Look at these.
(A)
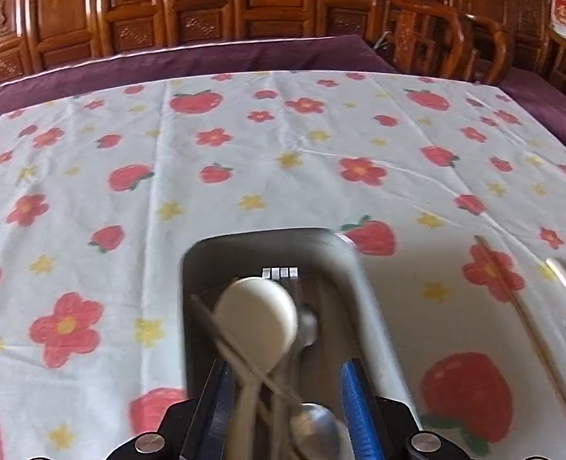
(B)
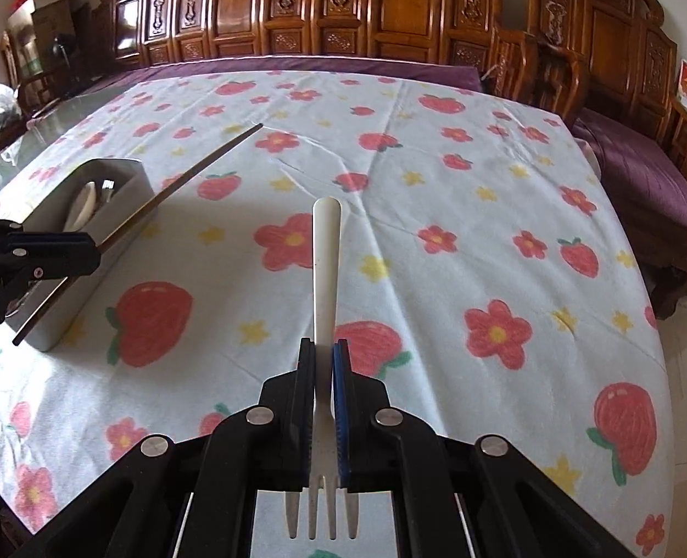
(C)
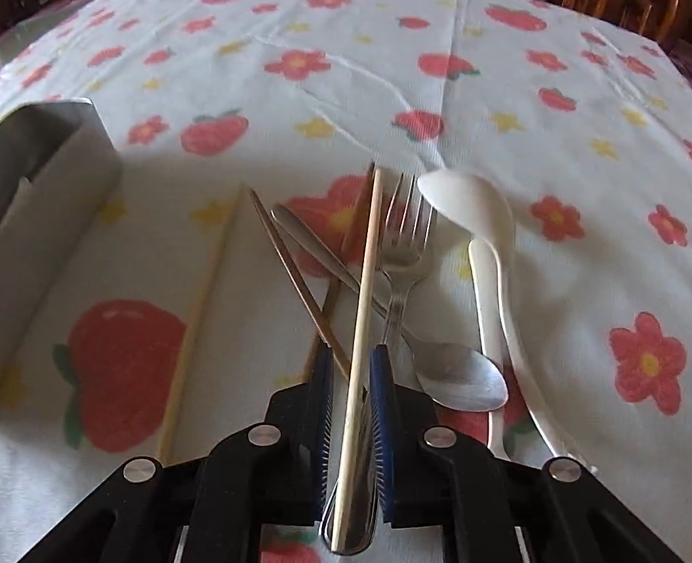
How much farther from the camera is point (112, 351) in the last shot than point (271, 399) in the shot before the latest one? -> 0.084 m
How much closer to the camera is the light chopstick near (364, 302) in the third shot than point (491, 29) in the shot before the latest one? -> 0.696 m
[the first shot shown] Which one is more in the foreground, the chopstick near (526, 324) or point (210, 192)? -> The chopstick near (526, 324)
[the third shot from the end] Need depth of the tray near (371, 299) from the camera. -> 0.241 m
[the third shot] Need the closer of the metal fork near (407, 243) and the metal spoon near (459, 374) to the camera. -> The metal spoon
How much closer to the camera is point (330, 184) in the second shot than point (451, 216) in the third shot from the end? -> 0.053 m
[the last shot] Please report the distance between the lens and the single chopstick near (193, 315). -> 0.186 m
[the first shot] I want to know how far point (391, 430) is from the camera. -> 0.083 m
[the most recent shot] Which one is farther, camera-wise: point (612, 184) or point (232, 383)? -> Point (612, 184)
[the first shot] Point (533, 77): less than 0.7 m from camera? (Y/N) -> N
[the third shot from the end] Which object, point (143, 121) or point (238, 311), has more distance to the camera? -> Point (143, 121)
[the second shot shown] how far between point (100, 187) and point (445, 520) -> 0.446 m
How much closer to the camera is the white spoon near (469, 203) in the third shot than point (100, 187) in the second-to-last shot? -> 0.143 m
